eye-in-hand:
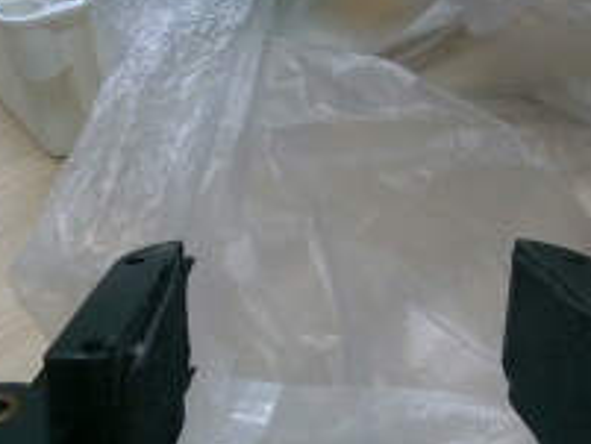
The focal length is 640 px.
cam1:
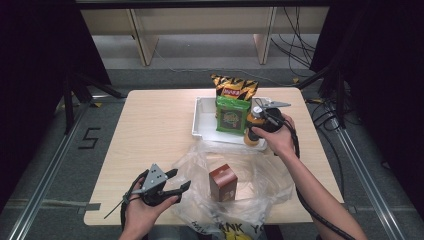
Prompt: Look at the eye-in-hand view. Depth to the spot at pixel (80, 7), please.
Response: About 22.4 cm.

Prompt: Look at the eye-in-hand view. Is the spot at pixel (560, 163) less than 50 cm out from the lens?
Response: yes

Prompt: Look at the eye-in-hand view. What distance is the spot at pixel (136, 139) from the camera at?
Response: That's 12.0 cm.

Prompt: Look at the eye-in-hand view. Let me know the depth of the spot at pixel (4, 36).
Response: Approximately 22.4 cm.

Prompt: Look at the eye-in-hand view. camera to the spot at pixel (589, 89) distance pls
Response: The depth is 28.8 cm.

